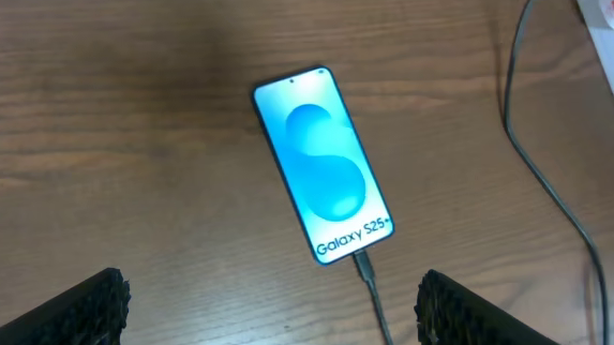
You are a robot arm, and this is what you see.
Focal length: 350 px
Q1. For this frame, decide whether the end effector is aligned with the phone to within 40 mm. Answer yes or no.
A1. No.

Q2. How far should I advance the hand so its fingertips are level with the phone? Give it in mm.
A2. 180 mm.

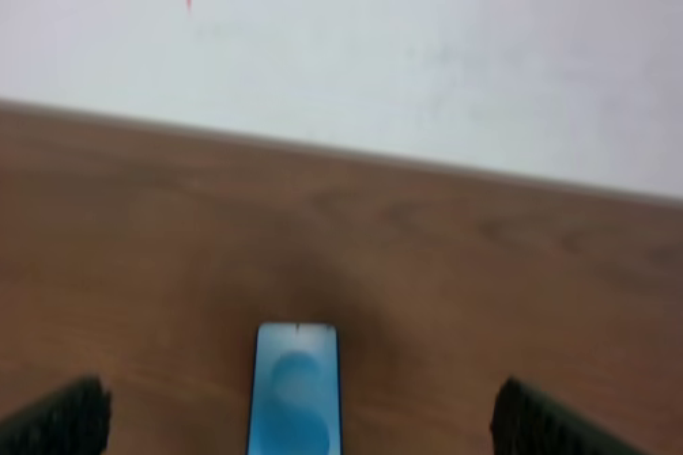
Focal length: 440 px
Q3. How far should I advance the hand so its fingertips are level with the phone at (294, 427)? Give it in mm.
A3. 182 mm.

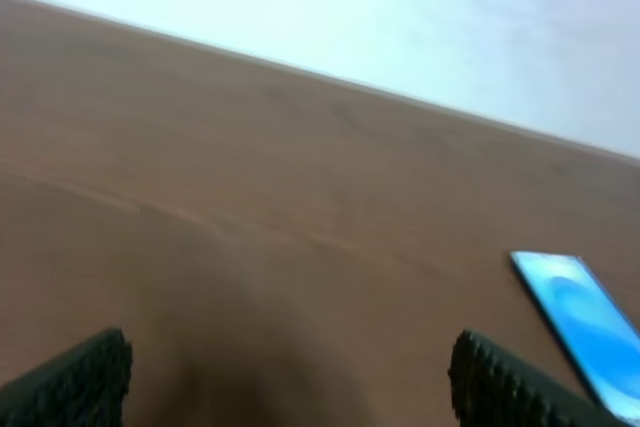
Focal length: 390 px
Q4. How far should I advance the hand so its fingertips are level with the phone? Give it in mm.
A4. 120 mm.

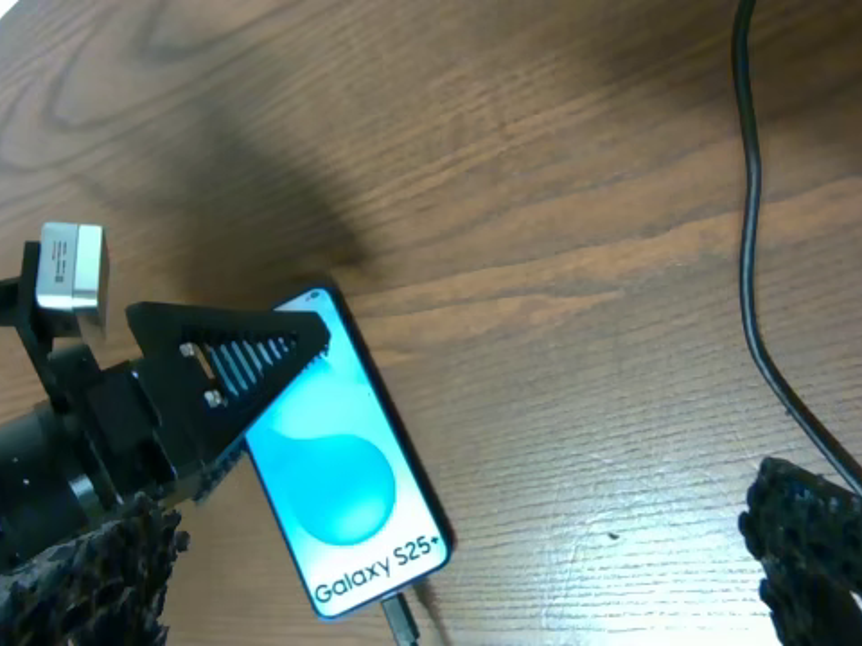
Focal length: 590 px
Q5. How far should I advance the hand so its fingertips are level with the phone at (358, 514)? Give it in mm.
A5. 156 mm.

